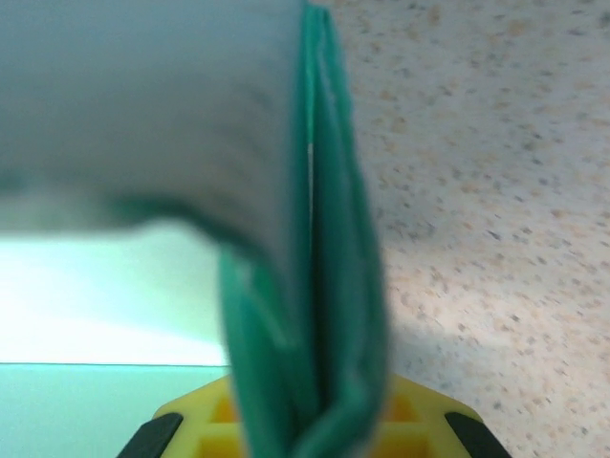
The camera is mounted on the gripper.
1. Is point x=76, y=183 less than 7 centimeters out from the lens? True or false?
false
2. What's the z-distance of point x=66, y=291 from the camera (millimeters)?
approximately 125 millimeters
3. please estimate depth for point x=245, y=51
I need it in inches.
approximately 3.8 inches
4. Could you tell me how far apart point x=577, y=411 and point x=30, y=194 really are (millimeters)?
approximately 226 millimeters
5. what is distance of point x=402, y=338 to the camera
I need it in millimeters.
approximately 139 millimeters
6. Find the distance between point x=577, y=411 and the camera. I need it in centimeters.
approximately 16.3 centimeters
